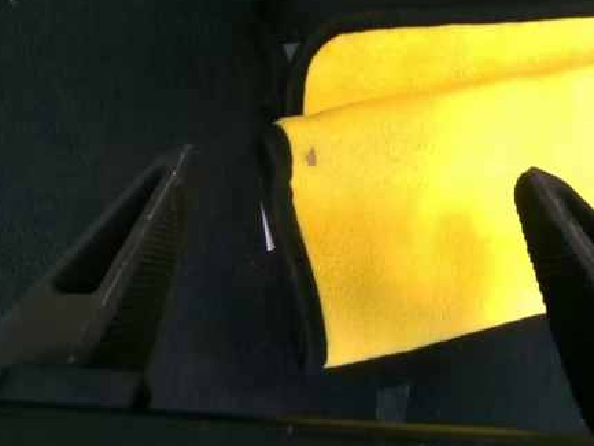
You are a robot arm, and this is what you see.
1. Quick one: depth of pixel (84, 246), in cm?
8.6
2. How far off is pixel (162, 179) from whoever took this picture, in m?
0.105
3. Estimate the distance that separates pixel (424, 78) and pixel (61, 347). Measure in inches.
7.8
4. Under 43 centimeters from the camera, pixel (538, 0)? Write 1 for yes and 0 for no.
1
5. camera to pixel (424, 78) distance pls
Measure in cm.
21.3
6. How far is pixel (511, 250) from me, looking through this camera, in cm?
21.5
